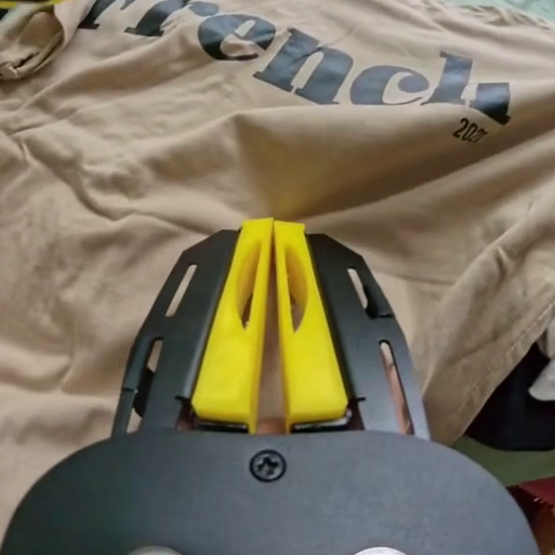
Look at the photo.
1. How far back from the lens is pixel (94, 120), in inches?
approx. 6.5 inches
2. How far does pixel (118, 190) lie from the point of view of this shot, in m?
approx. 0.163 meters
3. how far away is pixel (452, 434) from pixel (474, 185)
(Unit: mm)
approx. 146 millimeters
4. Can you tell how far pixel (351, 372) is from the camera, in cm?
approx. 7.0 centimeters
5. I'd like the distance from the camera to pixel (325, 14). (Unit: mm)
approx. 213 millimeters
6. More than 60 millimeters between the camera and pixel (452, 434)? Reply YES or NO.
YES
